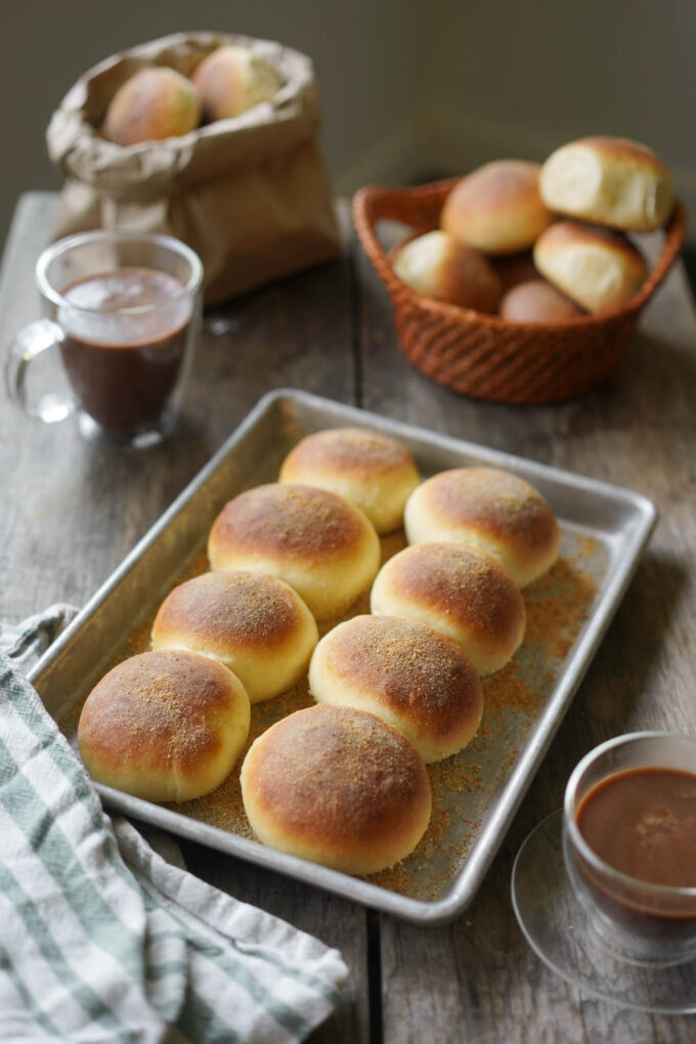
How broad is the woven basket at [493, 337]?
about 17.4 cm

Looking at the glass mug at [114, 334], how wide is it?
about 12.3 cm

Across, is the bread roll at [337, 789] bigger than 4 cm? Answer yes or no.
yes

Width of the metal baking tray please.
about 24.0 cm

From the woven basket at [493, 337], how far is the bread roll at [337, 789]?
about 35.3 cm

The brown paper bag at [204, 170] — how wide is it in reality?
about 19.1 cm

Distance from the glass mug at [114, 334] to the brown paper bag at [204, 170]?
about 15.5 cm

